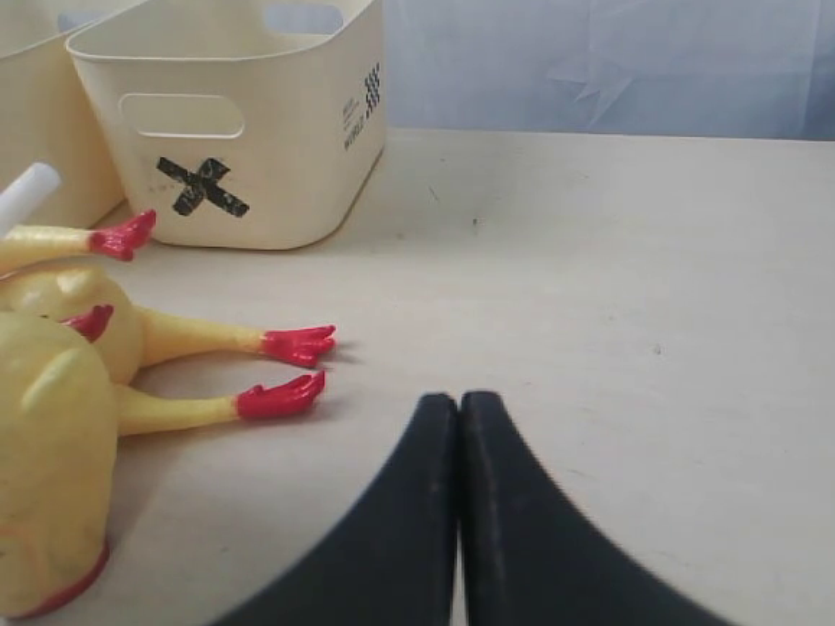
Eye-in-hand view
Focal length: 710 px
<question>Where does the red chicken feet located at (117, 241) sit, left or right, with respect to the gripper?</question>
<answer>Left</answer>
<question>would 500 millimetres of forward travel leave the gripper short of the red chicken feet located at (117, 241)</question>
<answer>No</answer>
